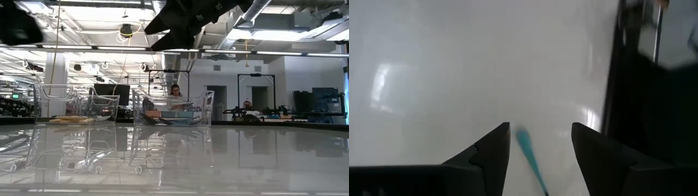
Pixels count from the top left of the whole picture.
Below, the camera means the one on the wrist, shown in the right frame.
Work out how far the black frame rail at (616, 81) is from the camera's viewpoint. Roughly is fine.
34 centimetres.

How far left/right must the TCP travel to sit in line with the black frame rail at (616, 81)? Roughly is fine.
17 centimetres to the right.

